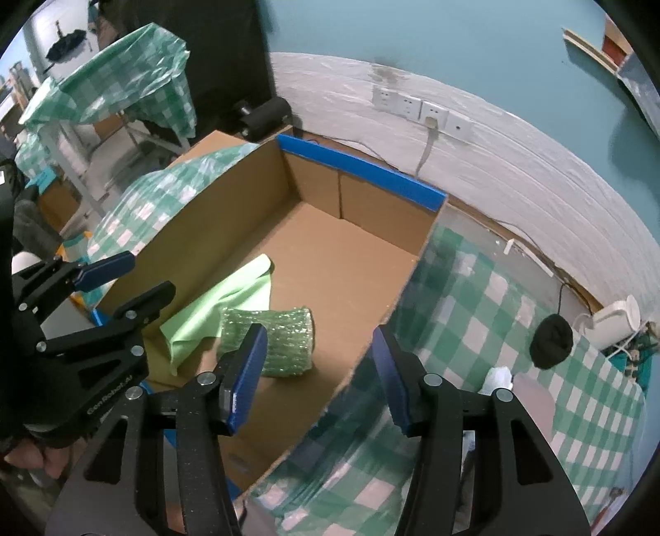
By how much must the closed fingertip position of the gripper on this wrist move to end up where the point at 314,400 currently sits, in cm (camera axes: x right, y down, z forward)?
(-0.6, 9.9, 10.6)

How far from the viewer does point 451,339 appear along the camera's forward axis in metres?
0.240

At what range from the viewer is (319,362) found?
256mm

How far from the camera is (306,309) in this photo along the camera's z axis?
0.281m

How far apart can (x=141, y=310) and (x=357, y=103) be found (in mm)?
908

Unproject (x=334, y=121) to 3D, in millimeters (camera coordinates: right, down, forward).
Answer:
(61, -579, 893)

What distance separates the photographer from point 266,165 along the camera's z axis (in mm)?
307

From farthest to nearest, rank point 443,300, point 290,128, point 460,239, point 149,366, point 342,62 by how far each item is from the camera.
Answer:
point 290,128
point 342,62
point 460,239
point 443,300
point 149,366

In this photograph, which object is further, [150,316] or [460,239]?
[460,239]

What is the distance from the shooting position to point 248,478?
14.8cm

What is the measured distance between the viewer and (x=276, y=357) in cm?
24.9

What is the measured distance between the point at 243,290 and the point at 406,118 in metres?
0.742

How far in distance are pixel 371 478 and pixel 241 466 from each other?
0.125 metres

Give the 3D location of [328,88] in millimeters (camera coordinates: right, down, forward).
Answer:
(35, -660, 777)

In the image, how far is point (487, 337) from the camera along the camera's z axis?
242mm

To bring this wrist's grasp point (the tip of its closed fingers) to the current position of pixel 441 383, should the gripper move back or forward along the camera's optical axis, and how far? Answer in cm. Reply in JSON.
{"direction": "back", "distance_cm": 6.0}

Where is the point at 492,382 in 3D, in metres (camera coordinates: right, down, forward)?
(0.182, 0.121, 0.202)

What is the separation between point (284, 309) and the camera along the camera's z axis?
28.9 centimetres

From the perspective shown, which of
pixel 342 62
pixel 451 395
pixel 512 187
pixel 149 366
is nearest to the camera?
pixel 451 395

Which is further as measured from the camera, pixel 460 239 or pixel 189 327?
pixel 460 239

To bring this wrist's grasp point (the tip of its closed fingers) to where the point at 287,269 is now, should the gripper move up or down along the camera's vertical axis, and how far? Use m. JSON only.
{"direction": "up", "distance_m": 0.033}

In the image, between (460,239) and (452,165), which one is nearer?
(460,239)

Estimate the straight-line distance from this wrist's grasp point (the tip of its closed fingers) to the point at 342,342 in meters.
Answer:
0.144

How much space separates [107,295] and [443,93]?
84.1 centimetres

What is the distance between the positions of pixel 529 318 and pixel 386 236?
0.226 metres

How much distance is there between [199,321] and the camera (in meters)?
0.268

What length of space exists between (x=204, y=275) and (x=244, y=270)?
56 mm
